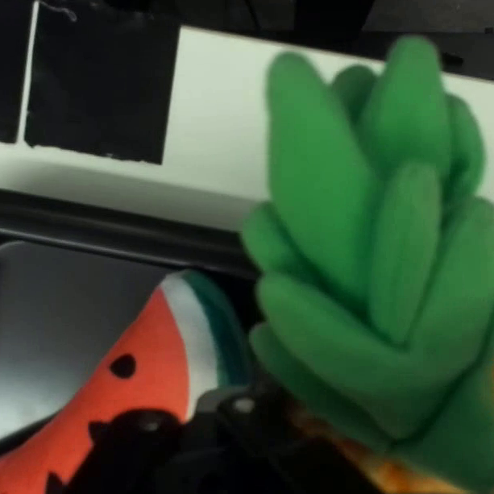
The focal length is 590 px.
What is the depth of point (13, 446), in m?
0.22
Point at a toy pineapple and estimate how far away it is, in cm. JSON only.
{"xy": [393, 298], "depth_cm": 9.9}
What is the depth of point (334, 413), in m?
0.12
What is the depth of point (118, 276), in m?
0.21
